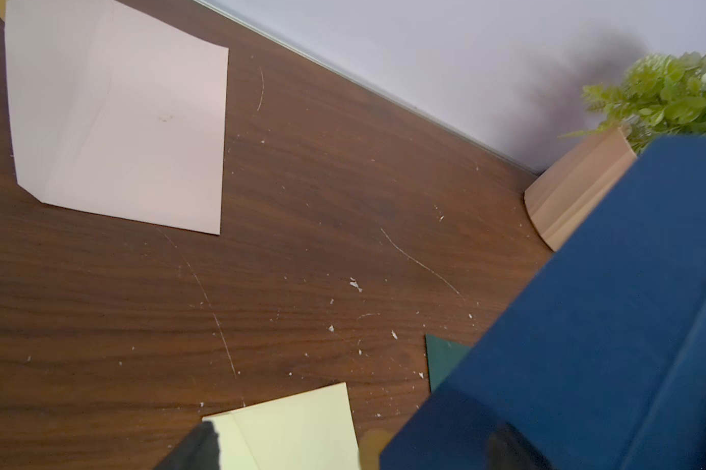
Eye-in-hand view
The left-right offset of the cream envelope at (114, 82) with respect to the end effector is 197 millimetres left.
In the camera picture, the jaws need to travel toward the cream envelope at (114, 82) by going up.
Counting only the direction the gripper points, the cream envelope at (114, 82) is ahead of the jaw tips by 247 millimetres.
